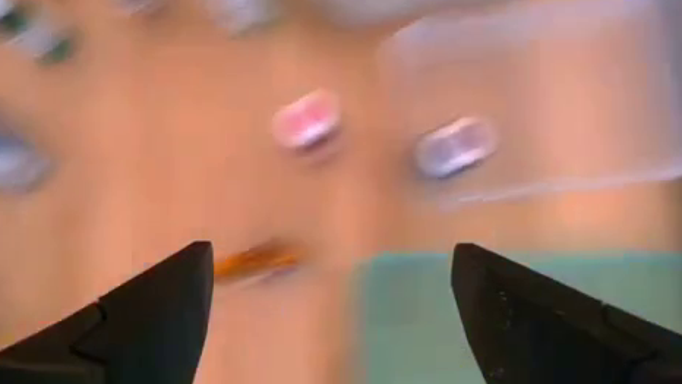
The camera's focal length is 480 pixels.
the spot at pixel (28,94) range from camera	41 centimetres
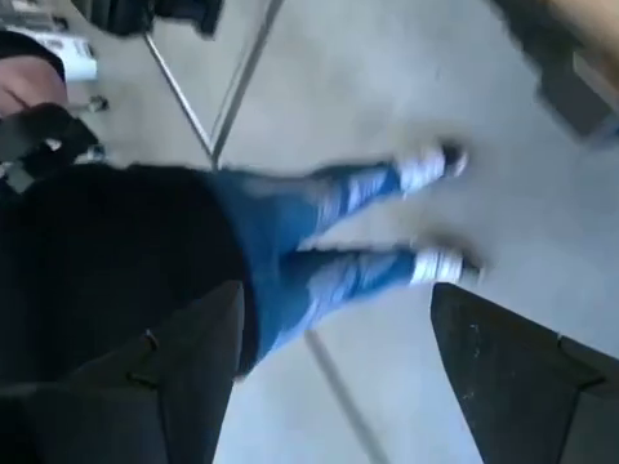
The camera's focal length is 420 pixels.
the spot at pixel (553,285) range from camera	111 centimetres
